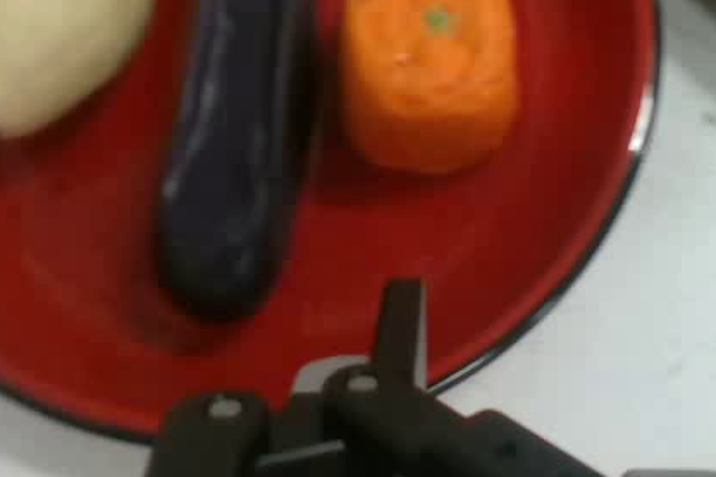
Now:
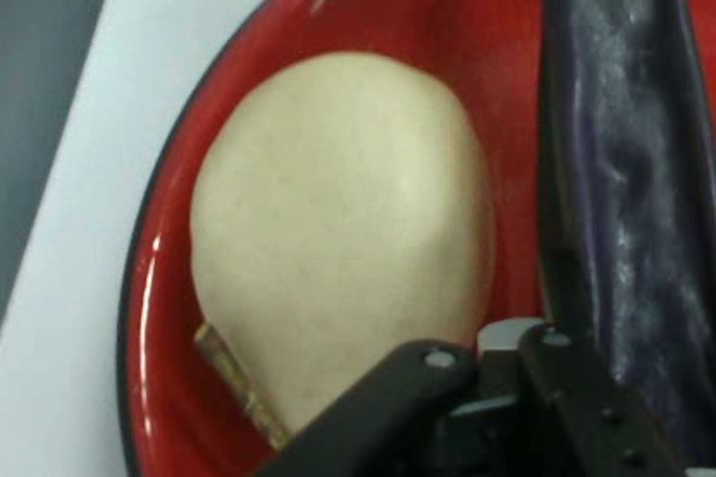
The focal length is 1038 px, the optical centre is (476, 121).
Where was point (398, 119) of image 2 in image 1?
out of view
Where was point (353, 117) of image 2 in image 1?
out of view
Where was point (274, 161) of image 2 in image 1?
out of view
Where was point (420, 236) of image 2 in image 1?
out of view
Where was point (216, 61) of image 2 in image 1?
out of view
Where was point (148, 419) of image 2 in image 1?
out of view
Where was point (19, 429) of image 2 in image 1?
out of view
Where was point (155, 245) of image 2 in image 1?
out of view
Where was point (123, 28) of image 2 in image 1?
out of view
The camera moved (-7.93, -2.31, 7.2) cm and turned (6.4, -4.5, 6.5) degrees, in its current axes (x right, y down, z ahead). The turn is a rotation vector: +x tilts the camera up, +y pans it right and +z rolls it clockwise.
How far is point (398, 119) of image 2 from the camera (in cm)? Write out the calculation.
Same point in image 1: out of view, so can't triangulate
Depth ~ 22.4 cm
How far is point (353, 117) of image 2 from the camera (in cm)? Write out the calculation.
Same point in image 1: out of view, so can't triangulate
Depth ~ 22.4 cm
